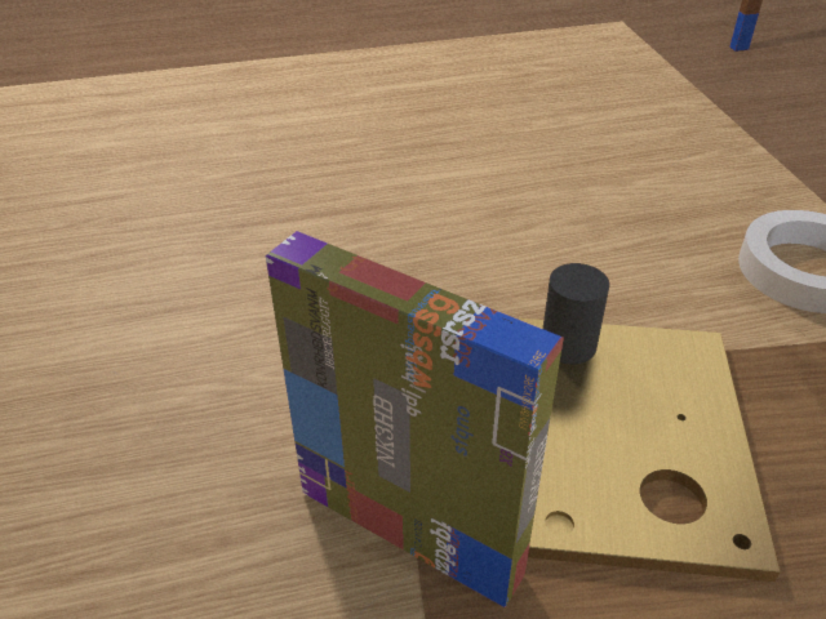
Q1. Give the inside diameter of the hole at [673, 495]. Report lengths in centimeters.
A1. ~4.0 cm

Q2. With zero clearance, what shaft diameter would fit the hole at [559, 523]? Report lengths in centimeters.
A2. ~1.7 cm

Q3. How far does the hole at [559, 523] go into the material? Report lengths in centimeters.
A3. ~0.4 cm

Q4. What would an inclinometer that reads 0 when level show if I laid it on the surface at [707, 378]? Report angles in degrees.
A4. ~0°

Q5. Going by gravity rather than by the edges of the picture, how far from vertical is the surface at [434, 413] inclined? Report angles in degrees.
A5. ~0°

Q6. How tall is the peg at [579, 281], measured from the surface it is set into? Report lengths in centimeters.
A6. ~6.0 cm

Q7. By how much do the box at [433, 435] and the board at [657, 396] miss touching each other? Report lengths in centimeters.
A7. ~0.7 cm

